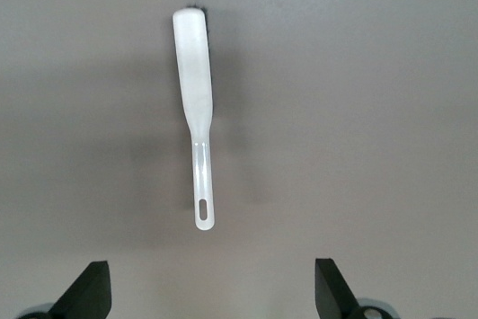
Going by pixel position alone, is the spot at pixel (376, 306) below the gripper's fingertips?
yes

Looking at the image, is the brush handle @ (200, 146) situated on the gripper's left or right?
left

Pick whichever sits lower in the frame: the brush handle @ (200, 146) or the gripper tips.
the gripper tips

